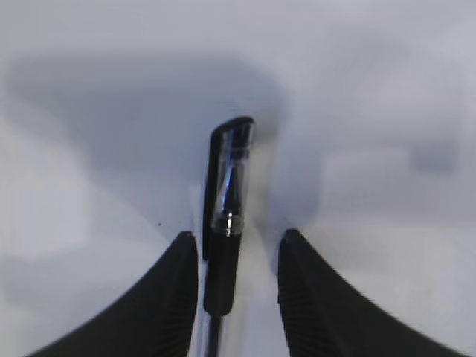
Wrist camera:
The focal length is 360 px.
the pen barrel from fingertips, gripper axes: 0.00 meters left, 0.00 meters down and 0.01 meters back
